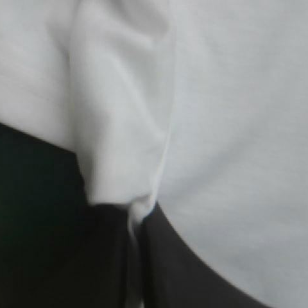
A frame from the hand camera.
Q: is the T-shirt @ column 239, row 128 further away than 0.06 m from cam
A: yep
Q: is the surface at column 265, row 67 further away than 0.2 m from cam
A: nope
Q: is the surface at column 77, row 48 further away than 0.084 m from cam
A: yep
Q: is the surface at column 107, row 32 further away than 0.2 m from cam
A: nope
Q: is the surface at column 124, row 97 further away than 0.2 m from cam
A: nope
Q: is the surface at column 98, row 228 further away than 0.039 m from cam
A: yep
